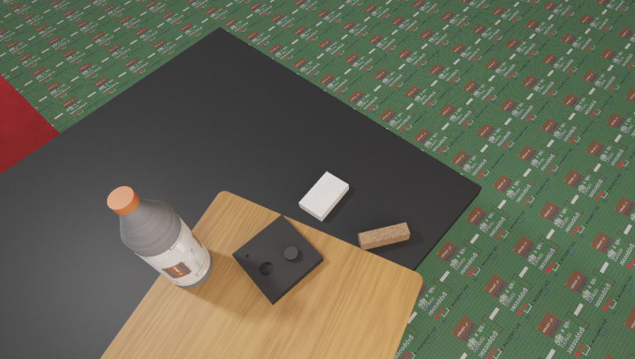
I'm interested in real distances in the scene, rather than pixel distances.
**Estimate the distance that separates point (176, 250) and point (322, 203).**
0.239 metres

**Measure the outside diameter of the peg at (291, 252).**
0.021 metres

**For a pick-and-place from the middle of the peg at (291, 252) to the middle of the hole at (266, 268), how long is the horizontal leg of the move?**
0.043 metres

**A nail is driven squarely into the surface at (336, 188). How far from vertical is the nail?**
0 deg

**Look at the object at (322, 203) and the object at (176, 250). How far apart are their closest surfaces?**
0.162 metres

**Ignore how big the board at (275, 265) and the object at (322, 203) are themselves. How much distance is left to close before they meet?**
0.034 metres

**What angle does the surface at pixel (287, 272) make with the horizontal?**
0 deg

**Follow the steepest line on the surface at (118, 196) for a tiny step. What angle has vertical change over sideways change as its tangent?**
0 deg

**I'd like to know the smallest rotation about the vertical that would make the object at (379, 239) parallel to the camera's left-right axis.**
12 deg

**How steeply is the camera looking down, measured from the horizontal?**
57 deg

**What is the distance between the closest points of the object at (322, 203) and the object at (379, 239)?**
0.067 metres

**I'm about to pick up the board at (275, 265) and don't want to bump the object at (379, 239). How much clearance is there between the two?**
0.060 metres

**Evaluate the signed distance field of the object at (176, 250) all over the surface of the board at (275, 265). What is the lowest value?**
0.034 metres

